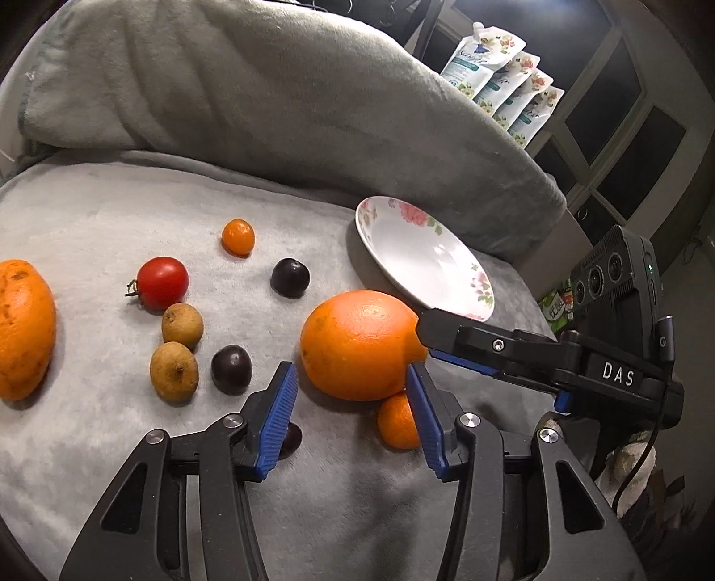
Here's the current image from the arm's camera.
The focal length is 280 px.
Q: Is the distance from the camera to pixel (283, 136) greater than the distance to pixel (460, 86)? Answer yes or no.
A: No.
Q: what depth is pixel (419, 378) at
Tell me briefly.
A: Pixel (419, 378) is at a depth of 4.1 inches.
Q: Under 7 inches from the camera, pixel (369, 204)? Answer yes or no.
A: No.
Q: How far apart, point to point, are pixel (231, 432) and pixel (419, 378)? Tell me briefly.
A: Taking depth into account, pixel (231, 432) and pixel (419, 378) are 2.9 inches apart.
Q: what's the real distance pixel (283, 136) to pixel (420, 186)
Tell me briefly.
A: Measured point to point, pixel (283, 136) and pixel (420, 186) are 6.9 inches apart.
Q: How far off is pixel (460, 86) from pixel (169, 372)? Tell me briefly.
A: The distance separating pixel (169, 372) and pixel (460, 86) is roughly 22.6 inches.
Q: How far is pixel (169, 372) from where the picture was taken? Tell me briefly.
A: The depth of pixel (169, 372) is 4.0 inches.
